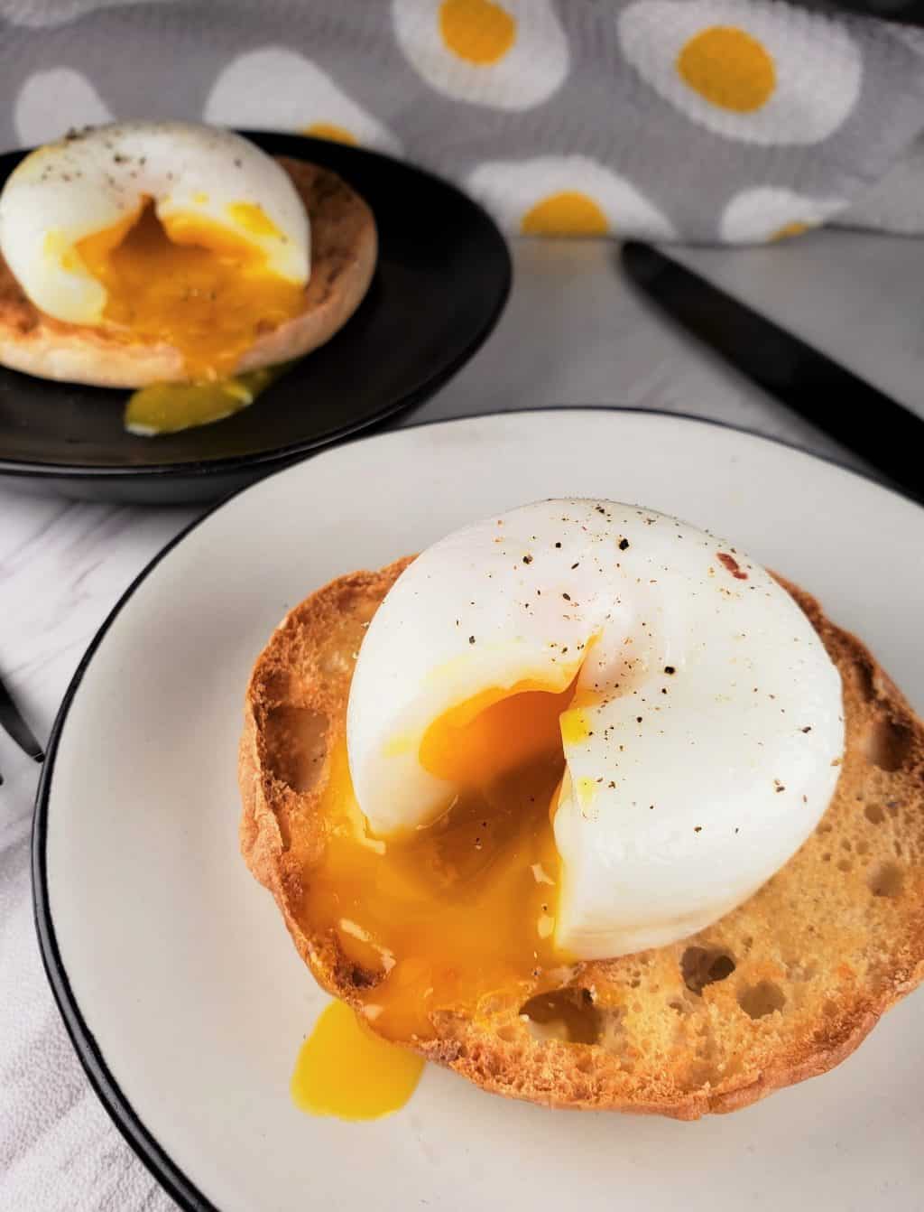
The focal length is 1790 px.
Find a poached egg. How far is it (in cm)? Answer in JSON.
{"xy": [576, 747], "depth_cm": 22.6}
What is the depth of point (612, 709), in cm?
22.9
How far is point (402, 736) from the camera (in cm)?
23.2
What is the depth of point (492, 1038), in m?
0.23
